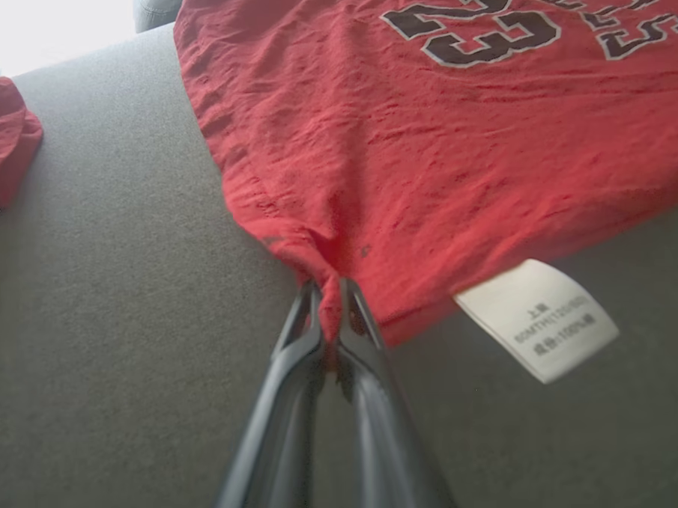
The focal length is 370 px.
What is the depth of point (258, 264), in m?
0.154
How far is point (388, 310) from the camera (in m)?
0.114
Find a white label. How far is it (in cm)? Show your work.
Location: (537, 321)
Edge pixels: (504, 348), (573, 279)
Size in pixels = sqrt((573 - 504)**2 + (348 - 279)**2) = 98 px
True size ~ 2.6 cm
Distance = focal length * true size / size in pixels = 370 * 2.6 / 98 = 9.8 cm
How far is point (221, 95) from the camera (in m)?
0.214
